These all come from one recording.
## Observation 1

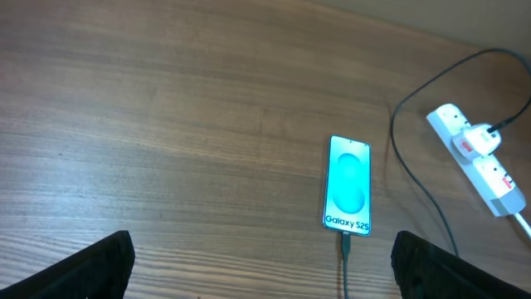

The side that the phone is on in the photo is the right.
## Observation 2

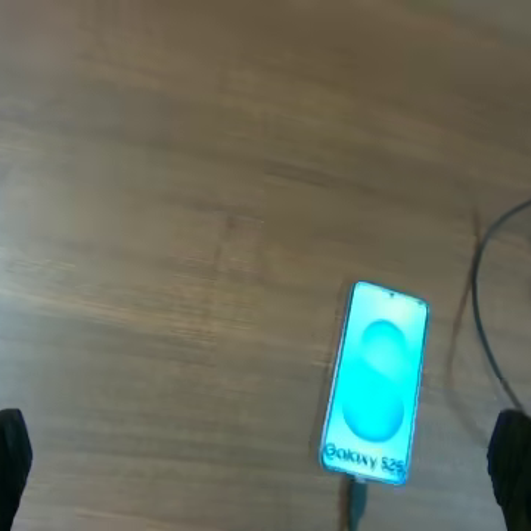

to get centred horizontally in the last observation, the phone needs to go left.
